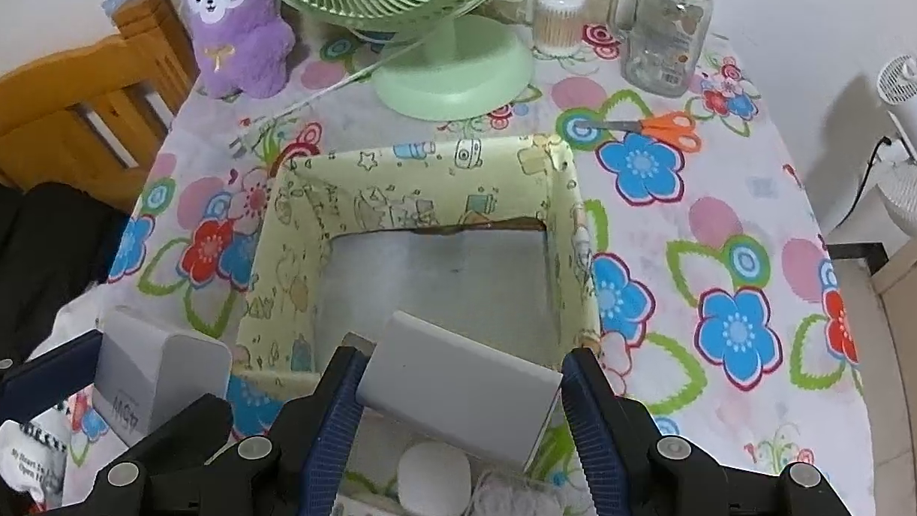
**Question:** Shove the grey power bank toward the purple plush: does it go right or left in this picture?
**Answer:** left

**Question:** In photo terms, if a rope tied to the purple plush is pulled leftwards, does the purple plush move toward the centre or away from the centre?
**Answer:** away from the centre

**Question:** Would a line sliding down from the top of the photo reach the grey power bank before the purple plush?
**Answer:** no

